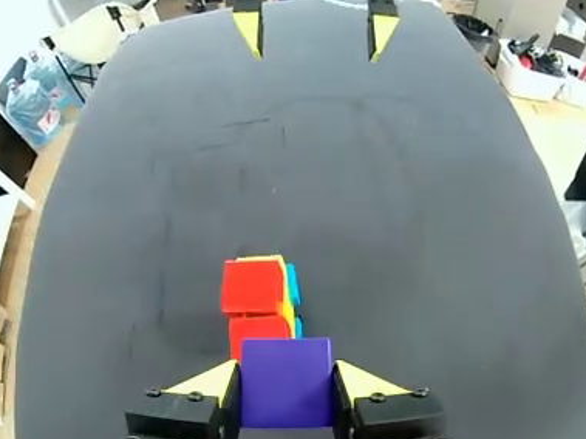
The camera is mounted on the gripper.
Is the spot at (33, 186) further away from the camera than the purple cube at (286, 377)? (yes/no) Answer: Yes.
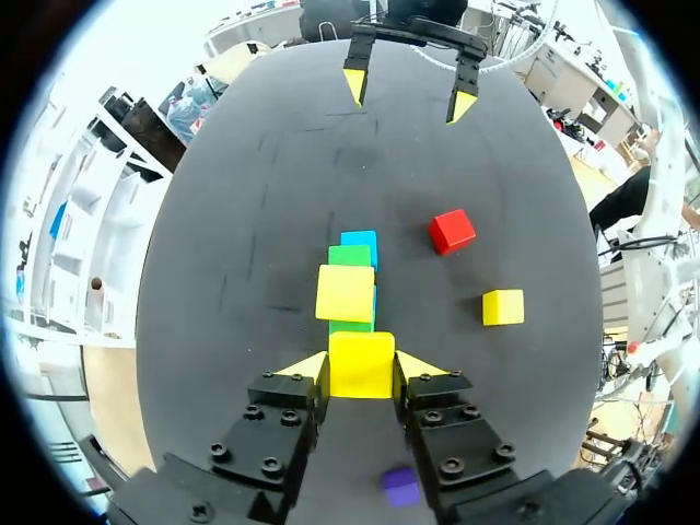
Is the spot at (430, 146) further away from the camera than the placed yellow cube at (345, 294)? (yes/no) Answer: Yes.
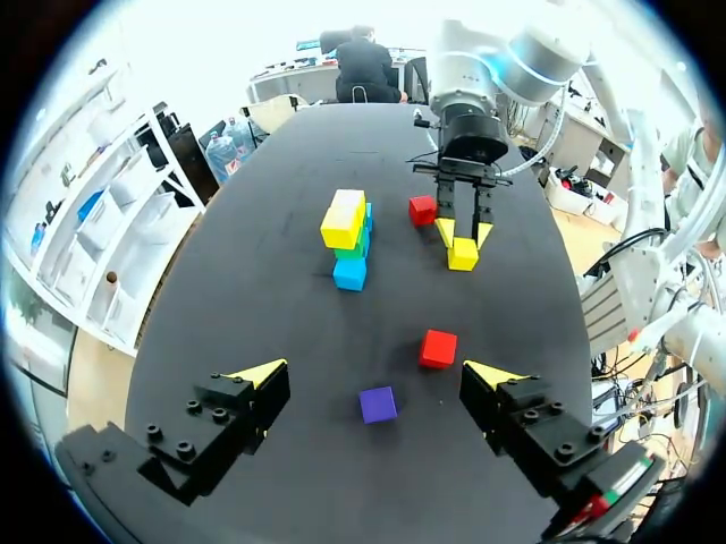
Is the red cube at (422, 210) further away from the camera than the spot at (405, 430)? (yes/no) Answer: Yes.
